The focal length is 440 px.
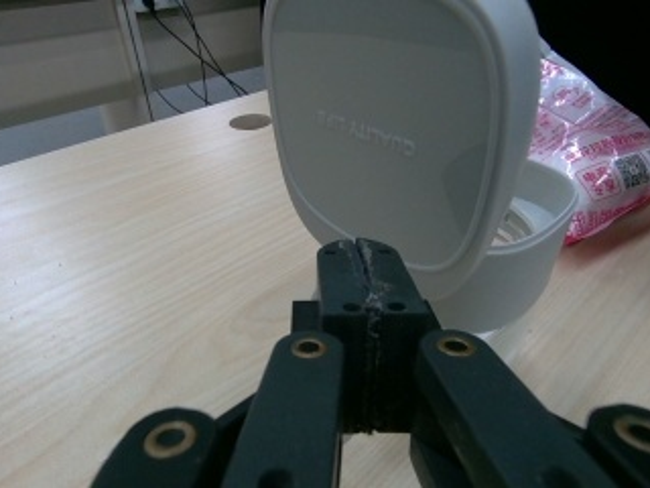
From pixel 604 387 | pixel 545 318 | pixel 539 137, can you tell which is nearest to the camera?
pixel 604 387

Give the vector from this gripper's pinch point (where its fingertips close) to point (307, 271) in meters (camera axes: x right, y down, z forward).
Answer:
(-0.019, 0.010, 0.171)

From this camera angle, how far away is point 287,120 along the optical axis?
0.460ft

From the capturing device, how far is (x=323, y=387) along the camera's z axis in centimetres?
6.3

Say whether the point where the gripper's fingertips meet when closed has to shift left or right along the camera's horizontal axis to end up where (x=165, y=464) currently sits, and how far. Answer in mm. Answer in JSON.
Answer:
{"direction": "left", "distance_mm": 27}

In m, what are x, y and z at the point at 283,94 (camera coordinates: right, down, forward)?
(-0.013, -0.046, 0.137)

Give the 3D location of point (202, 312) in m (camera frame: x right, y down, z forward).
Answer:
(-0.072, 0.040, 0.257)

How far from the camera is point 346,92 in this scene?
11.8 centimetres

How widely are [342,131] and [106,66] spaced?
5.330 ft

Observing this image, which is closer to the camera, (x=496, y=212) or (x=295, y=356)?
(x=295, y=356)

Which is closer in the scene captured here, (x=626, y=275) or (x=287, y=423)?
(x=287, y=423)

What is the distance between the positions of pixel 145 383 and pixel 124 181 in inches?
9.02

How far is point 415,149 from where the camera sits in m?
0.109

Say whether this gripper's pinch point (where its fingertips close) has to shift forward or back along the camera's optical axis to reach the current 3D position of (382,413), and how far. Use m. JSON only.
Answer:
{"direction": "back", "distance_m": 0.031}

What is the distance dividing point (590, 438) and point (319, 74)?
0.103 meters

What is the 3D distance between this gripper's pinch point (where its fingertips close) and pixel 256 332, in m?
0.145

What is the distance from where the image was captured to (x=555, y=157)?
1.020ft

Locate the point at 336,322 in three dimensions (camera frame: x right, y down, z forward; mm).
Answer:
(2, 14, 80)

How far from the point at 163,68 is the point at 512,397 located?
5.655 feet

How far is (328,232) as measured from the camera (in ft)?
0.467

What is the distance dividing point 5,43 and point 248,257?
58.66 inches

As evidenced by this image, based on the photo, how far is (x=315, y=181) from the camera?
0.463 feet

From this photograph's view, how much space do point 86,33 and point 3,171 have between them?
1235 mm

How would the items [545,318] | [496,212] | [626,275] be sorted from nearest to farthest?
[496,212] < [545,318] < [626,275]

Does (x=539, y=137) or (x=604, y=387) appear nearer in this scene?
(x=604, y=387)

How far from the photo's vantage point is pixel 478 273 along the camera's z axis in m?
0.140

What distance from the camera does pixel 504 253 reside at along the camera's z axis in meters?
0.136
